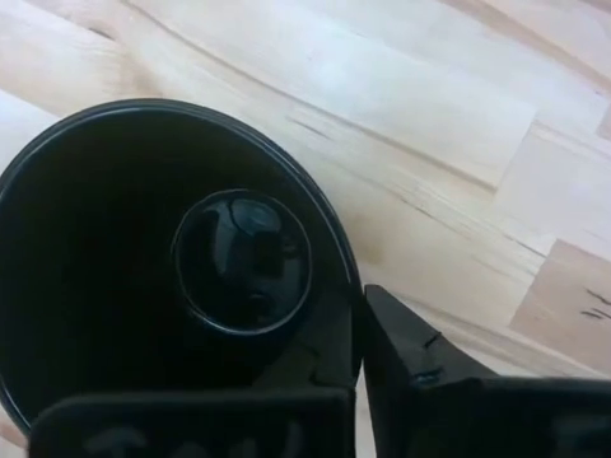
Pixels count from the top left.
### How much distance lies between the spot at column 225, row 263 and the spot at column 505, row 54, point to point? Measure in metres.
That's roughly 0.153 metres.

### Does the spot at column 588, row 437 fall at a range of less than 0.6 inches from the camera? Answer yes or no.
no

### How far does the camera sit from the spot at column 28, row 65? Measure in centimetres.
About 20.5 centimetres.

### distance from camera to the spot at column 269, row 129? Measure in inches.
Depth: 7.6 inches.

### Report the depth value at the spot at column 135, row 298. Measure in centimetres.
It's 16.9 centimetres away.

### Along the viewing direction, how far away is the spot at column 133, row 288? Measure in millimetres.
Close to 169 millimetres.

